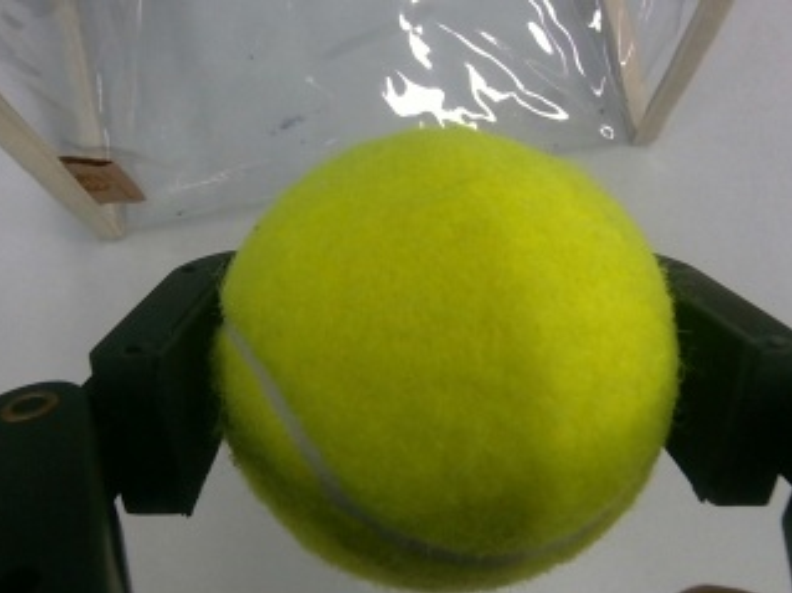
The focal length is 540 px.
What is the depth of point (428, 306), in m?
0.07
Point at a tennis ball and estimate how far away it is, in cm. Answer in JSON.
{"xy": [445, 351], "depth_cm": 6.6}
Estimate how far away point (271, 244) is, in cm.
7.7
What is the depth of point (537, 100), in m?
0.25
